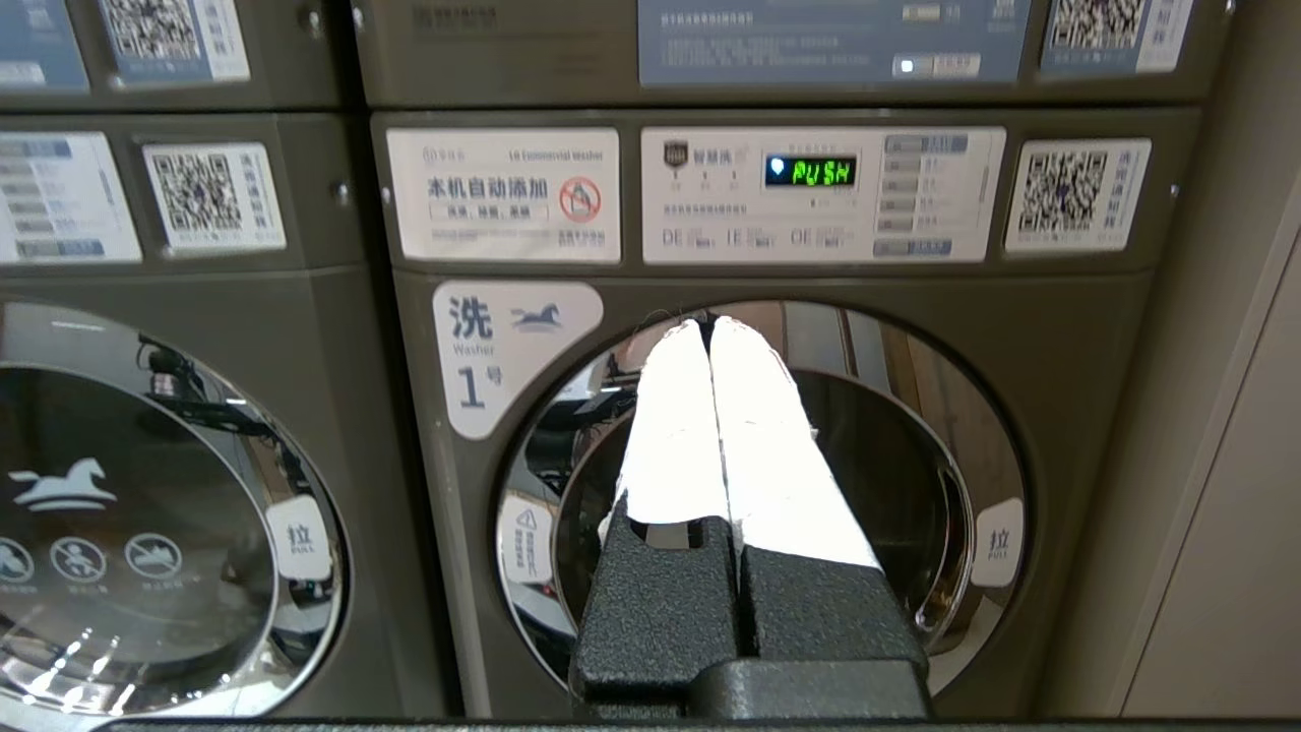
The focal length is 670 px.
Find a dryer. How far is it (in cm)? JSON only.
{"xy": [214, 552], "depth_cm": 69.0}
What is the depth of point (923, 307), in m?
0.563
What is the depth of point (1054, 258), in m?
0.551
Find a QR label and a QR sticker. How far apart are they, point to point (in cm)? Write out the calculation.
QR label: at (1077, 191), depth ≈ 52.9 cm
QR sticker: at (160, 37), depth ≈ 50.5 cm
Difference across the image ≈ 73.0 cm
Depth difference = 52.9 - 50.5 = 2.4 cm
Distance = √(difference across the image² + depth difference²) = √(73.0² + 2.4²) = 73.0 cm
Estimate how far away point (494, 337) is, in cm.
58.2
